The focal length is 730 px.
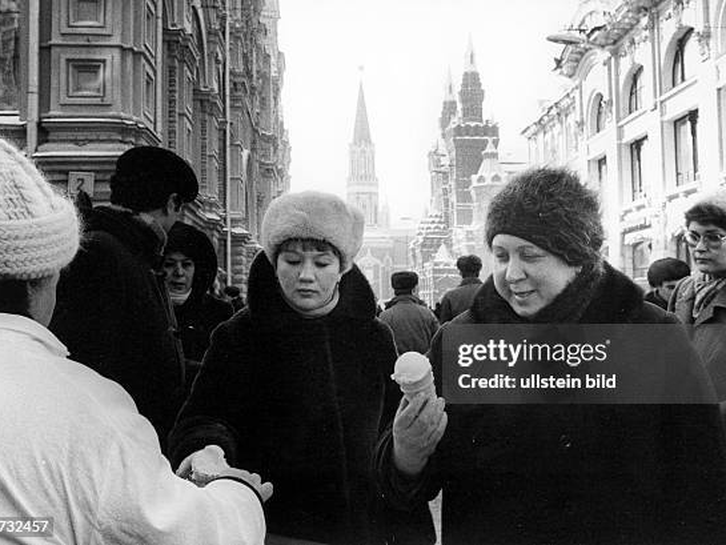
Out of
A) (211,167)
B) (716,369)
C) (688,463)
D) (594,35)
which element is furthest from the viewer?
(211,167)

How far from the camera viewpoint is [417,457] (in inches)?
52.6

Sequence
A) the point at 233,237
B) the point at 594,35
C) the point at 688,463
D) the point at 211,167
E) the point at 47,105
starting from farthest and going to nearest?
the point at 47,105, the point at 211,167, the point at 233,237, the point at 594,35, the point at 688,463

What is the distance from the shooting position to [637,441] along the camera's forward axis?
137 cm

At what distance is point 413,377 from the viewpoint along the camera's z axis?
1203 millimetres

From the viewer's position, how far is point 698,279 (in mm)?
2029

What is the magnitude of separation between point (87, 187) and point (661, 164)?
10.5 ft

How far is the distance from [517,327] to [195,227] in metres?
1.65

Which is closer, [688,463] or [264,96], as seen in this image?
[688,463]

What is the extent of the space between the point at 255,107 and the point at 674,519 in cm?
226

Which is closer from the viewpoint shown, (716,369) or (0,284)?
(0,284)

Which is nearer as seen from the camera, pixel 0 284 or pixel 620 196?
pixel 0 284

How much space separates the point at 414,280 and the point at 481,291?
7.68ft

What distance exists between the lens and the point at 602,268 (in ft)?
4.66

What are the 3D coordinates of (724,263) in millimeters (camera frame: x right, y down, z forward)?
(924, -24, 1855)

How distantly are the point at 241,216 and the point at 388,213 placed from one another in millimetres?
655

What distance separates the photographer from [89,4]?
14.8 ft

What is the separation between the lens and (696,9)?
3008 millimetres

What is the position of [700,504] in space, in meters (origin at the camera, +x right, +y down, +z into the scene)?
(0.62, 0.42, 1.33)

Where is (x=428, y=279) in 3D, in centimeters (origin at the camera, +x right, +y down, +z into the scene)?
(48, 5, 531)

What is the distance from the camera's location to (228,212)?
2.32 m

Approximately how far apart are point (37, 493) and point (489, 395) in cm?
93

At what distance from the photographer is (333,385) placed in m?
1.58
